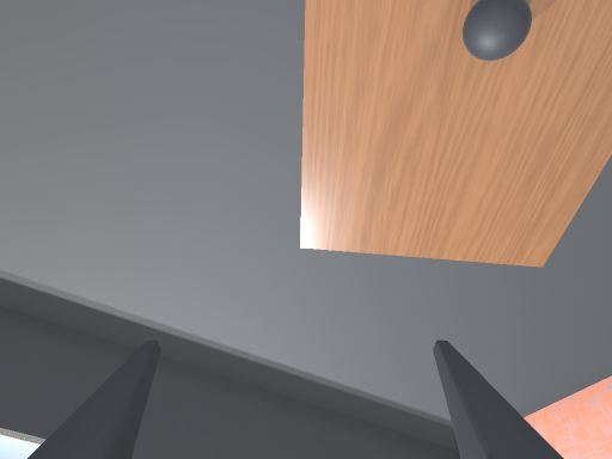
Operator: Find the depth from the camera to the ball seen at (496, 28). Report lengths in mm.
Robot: 221 millimeters
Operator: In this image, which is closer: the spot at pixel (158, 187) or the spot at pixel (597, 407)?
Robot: The spot at pixel (158, 187)
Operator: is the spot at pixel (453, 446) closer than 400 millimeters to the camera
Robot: No
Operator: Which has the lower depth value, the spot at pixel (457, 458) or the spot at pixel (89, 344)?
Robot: The spot at pixel (89, 344)
